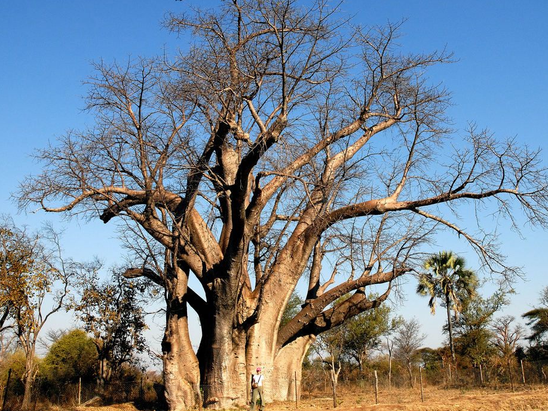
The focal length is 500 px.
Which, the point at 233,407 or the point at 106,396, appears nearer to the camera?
the point at 233,407

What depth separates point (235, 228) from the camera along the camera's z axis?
11.8 meters

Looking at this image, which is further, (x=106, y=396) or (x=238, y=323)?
(x=106, y=396)

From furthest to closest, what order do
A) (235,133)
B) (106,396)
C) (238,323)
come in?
(106,396) → (238,323) → (235,133)

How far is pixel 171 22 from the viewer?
1087 centimetres

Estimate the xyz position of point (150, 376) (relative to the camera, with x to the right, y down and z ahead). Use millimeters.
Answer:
(-6103, 8446, 24673)

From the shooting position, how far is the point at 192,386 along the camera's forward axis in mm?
12925

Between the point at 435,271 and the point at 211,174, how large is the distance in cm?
1574

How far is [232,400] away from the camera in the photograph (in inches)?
502

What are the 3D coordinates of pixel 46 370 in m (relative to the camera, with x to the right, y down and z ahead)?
(-9.99, 7.22, 21.98)

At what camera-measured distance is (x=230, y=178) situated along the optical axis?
1378cm

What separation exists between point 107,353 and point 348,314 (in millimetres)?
9022

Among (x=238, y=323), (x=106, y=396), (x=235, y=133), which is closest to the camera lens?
(x=235, y=133)

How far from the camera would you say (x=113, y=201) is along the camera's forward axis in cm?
1236

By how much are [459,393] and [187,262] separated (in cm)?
949

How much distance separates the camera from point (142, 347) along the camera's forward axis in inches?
721

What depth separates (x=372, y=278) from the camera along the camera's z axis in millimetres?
13662

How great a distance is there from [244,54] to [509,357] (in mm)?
21286

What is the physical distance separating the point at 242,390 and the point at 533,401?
24.2 ft

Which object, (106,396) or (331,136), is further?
(106,396)

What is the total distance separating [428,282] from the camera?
82.1 feet

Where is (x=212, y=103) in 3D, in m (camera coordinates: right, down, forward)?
(-1.36, -2.26, 10.98)

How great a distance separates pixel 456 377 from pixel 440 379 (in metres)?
1.58
